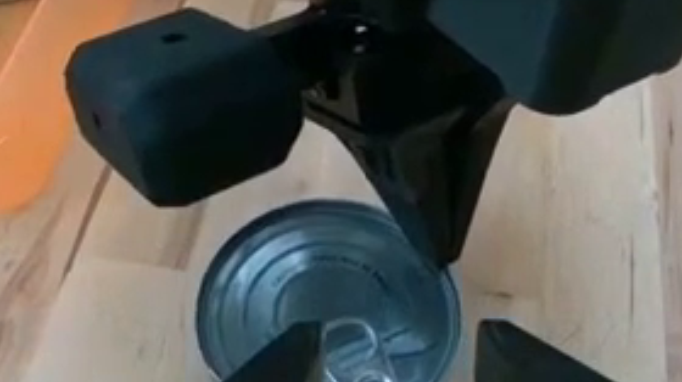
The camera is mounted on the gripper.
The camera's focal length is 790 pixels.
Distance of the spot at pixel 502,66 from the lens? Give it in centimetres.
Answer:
16
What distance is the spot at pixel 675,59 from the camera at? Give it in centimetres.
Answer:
17
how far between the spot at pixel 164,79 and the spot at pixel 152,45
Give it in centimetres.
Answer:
2
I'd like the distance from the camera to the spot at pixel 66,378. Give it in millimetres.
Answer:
270
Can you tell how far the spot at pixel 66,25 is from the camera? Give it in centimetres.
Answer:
30
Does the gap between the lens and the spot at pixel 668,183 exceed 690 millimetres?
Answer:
No
